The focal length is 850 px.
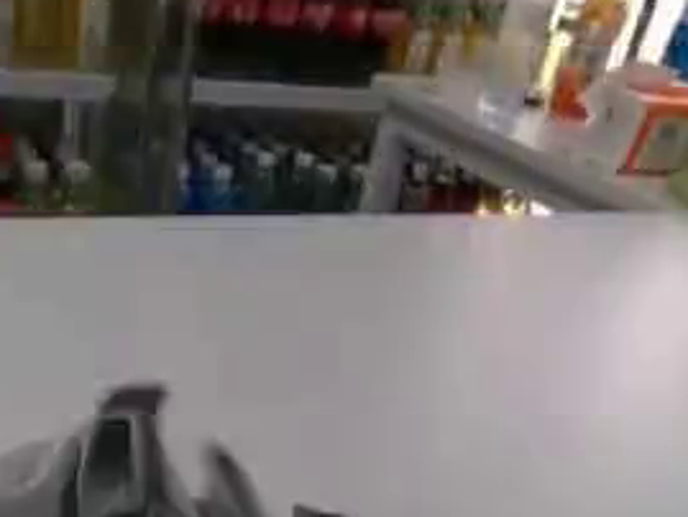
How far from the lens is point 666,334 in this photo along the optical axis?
62.5 centimetres

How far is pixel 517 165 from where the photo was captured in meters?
1.18

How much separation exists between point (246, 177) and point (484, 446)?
1132 millimetres

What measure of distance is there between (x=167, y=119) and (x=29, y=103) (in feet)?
1.01

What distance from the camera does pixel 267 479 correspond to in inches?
13.88

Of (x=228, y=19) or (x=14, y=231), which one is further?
(x=228, y=19)

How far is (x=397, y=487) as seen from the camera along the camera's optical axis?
0.37 metres

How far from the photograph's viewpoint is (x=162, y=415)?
0.38m

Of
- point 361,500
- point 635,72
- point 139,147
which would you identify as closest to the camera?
point 361,500

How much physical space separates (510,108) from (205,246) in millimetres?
784

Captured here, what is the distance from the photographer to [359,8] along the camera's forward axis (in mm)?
1513

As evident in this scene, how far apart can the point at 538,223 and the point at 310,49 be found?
812mm

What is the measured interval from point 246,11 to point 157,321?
3.397ft

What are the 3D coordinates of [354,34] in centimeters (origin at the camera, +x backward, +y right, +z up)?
(-152.8, 0.9, 38.6)

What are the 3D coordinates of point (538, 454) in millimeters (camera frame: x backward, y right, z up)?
(-432, 92, -96)

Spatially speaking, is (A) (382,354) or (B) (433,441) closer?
(B) (433,441)

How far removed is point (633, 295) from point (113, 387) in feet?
1.42

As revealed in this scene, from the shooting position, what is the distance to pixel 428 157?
1.75m

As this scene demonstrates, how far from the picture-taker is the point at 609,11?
1.31 meters

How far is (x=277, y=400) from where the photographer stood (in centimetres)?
41.4

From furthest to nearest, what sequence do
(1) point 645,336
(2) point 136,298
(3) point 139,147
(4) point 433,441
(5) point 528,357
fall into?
(3) point 139,147, (1) point 645,336, (5) point 528,357, (2) point 136,298, (4) point 433,441

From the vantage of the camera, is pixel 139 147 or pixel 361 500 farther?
pixel 139 147

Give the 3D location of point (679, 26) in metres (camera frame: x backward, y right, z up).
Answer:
(-1.266, 0.438, 0.308)
